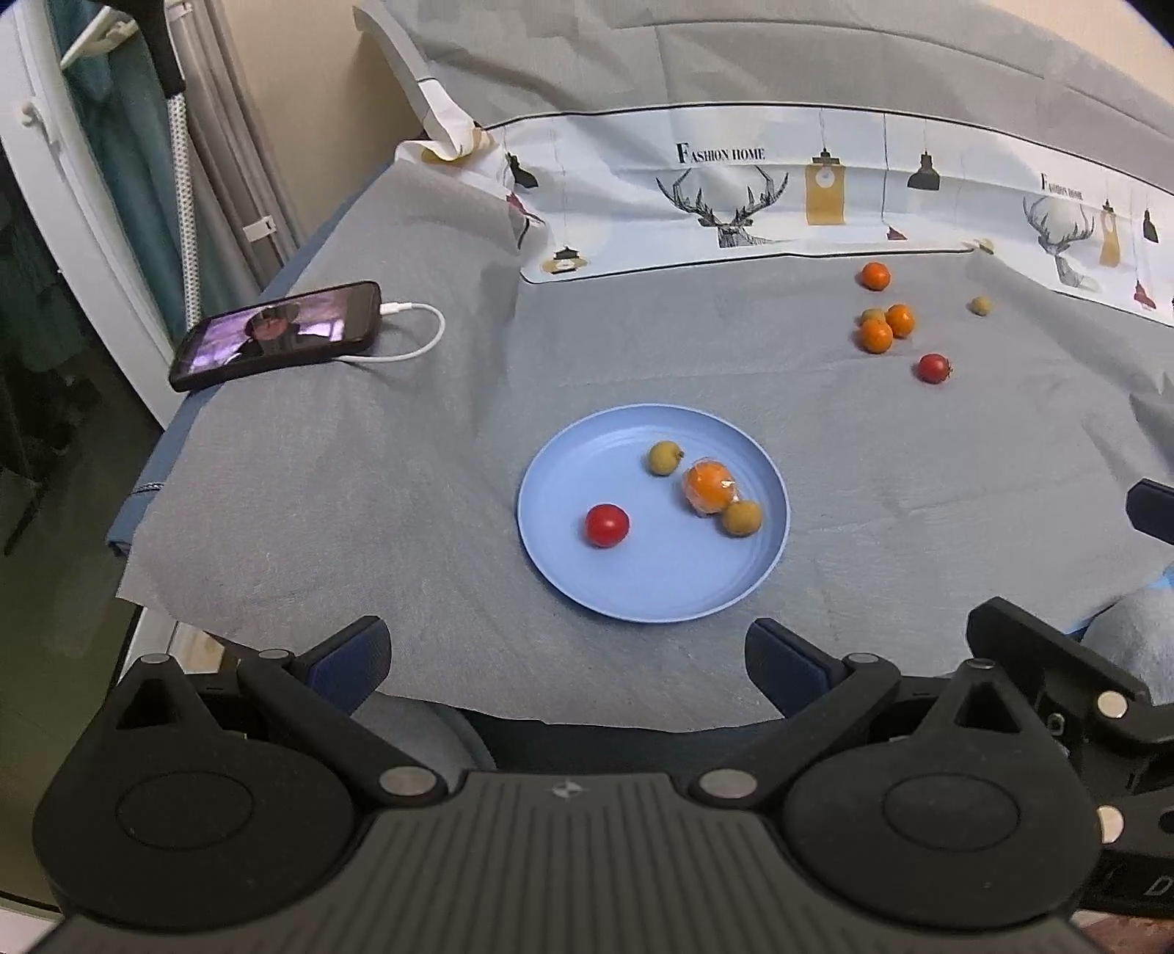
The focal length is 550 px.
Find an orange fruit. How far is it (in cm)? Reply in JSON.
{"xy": [711, 488], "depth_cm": 38.8}
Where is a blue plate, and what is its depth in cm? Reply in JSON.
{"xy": [674, 568], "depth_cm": 38.0}
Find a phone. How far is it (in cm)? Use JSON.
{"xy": [315, 326], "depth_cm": 33.4}
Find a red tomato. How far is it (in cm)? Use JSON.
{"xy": [605, 525], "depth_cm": 38.4}
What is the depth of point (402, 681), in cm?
26.5
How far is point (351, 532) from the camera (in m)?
0.28
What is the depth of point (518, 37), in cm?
53.3
